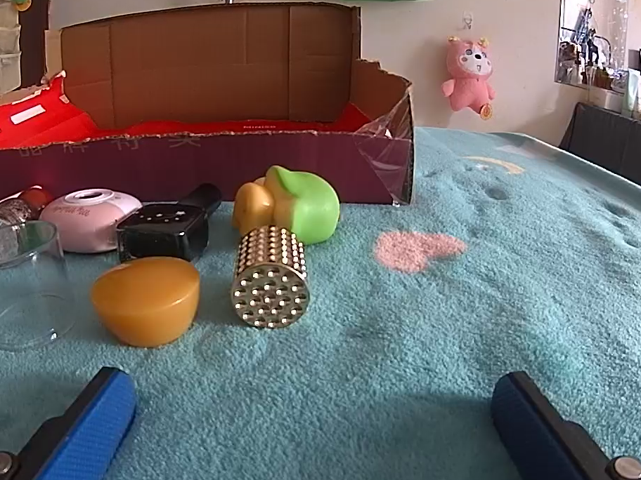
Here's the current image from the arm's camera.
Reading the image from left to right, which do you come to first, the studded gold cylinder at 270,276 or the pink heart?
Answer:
the studded gold cylinder
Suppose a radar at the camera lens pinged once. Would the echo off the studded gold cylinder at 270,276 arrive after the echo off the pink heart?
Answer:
no
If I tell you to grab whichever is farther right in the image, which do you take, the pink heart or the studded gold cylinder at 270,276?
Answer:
the pink heart
